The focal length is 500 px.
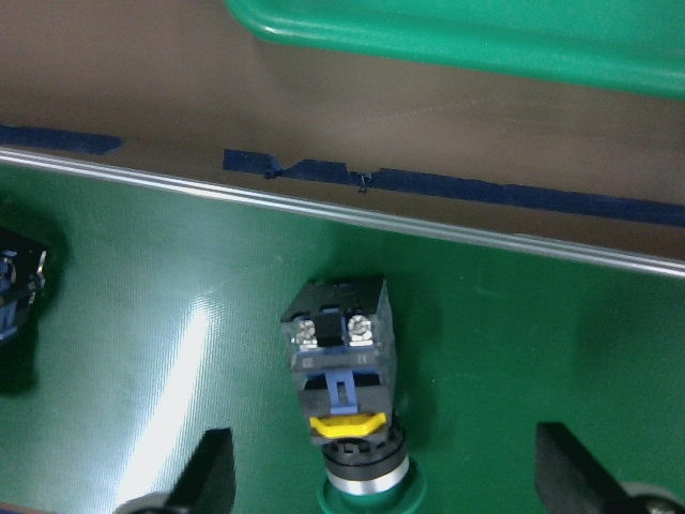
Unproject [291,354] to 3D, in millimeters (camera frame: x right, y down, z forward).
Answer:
(-17, 30, 155)

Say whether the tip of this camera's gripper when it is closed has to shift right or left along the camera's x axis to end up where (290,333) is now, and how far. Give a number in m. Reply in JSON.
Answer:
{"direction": "left", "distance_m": 0.029}

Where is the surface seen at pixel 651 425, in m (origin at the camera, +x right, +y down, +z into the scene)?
(0.112, 0.062, 0.181)

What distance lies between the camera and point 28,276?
0.18 m

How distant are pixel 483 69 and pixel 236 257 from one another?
121 mm

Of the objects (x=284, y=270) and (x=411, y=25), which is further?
(x=411, y=25)

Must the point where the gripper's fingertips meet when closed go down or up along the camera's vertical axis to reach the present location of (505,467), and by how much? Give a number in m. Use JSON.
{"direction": "down", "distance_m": 0.023}

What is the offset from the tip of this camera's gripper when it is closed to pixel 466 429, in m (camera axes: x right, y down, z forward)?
(0.034, 0.008, 0.029)

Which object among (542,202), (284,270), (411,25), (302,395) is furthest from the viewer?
(542,202)

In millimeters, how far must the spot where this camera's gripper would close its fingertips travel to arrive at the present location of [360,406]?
14

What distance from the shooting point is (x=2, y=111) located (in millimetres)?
246

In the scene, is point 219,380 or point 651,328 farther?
point 219,380

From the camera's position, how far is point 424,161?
231 millimetres

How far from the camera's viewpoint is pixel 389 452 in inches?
6.32

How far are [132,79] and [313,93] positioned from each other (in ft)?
0.28

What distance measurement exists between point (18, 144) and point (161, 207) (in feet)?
0.42

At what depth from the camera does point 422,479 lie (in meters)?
0.18

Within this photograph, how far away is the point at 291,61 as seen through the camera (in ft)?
0.74

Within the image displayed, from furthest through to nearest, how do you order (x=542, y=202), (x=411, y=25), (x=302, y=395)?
(x=542, y=202)
(x=411, y=25)
(x=302, y=395)

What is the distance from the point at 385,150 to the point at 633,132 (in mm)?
109

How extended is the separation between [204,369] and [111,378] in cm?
3.9

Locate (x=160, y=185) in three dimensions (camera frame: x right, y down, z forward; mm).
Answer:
(-66, -25, 177)

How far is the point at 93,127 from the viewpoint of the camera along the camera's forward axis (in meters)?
0.24

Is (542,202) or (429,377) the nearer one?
(429,377)

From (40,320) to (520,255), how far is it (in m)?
0.18

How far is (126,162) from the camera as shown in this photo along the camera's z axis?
9.69 inches

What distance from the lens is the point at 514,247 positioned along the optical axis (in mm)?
169
